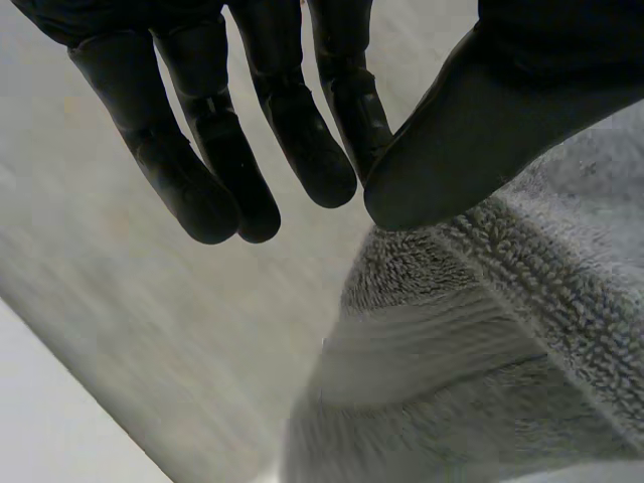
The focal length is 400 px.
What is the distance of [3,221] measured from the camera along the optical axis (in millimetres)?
509

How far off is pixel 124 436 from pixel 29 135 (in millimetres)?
418

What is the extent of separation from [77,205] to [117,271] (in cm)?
10.0

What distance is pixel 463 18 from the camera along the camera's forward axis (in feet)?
1.725

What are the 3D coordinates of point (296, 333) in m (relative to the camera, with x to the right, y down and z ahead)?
(-0.039, 0.131, 0.581)

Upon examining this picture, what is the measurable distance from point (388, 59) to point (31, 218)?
20.28 inches

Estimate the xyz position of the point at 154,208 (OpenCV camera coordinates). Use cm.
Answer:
(-22.9, -4.9, 53.6)

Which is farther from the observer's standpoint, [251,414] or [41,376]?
[251,414]

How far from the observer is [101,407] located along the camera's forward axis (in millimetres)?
541

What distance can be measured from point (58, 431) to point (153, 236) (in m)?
0.255

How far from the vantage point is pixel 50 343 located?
1.732 ft

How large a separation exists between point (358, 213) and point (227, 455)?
406 millimetres

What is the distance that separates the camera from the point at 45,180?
0.512 m

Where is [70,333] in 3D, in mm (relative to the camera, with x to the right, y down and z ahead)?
(-342, 121, 532)

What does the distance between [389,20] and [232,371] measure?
0.529 meters

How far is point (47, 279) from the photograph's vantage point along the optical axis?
52.3 cm

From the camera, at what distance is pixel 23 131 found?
502 millimetres

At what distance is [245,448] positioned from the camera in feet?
1.914

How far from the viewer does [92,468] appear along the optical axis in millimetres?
455
